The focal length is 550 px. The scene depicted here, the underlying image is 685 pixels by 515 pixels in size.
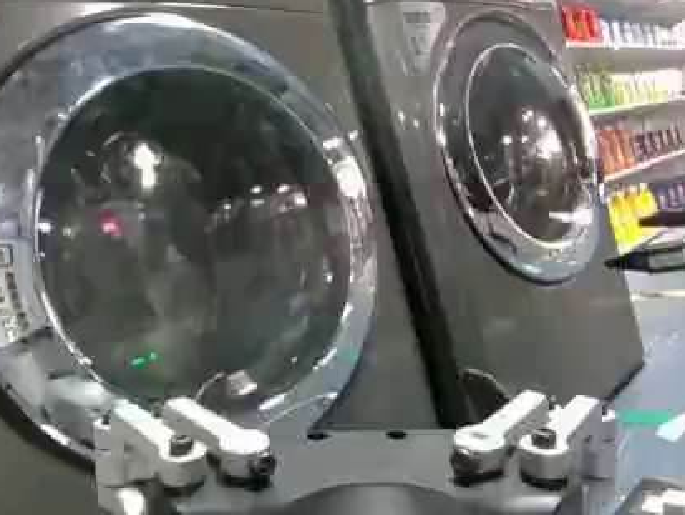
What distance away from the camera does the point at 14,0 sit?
570mm

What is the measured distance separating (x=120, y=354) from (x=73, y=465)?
0.124 m

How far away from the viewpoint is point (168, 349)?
655mm

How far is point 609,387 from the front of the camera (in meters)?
1.256

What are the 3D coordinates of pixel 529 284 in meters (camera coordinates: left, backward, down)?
(-0.375, -1.115, 0.054)

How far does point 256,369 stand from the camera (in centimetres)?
69.3

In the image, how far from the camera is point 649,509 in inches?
33.05

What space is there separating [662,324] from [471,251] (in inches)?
39.49

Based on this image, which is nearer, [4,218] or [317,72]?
[4,218]

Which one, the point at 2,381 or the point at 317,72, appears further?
the point at 317,72

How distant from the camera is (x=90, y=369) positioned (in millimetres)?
581

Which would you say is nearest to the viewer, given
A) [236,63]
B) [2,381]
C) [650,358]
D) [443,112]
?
[2,381]

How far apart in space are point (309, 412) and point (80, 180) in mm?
378

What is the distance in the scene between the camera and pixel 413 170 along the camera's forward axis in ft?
3.068

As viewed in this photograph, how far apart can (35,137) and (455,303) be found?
683mm

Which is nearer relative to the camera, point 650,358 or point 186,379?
point 186,379

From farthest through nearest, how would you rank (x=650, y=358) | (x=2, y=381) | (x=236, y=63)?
(x=650, y=358) → (x=236, y=63) → (x=2, y=381)

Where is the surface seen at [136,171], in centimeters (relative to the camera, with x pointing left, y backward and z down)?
(25.5, -66.4, -10.6)

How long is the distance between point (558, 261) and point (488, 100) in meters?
0.359

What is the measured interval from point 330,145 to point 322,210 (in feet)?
0.316

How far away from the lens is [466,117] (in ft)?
3.398

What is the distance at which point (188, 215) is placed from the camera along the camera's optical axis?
704 millimetres

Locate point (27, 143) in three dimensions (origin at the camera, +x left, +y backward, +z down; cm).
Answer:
(33.4, -56.1, -12.0)
